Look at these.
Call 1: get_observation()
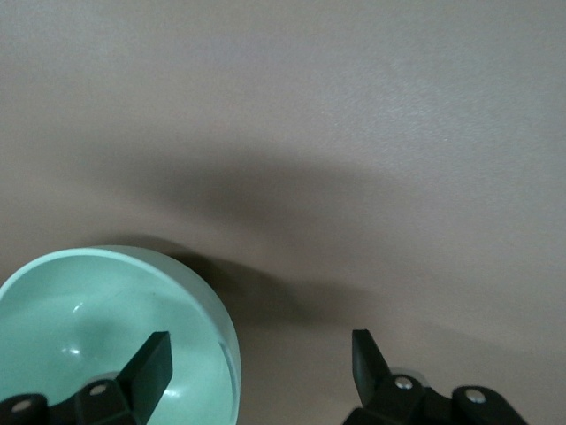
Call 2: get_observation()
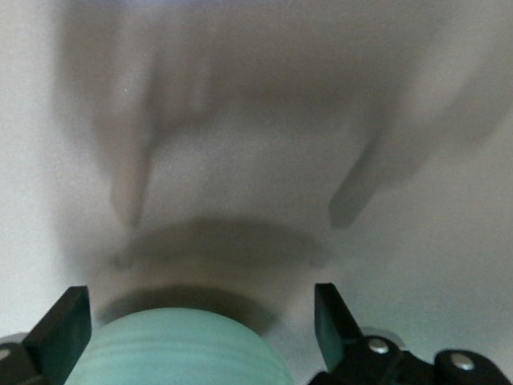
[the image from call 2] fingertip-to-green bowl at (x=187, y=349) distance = 24 mm
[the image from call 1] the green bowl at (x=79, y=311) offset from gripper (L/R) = Left: 115 mm
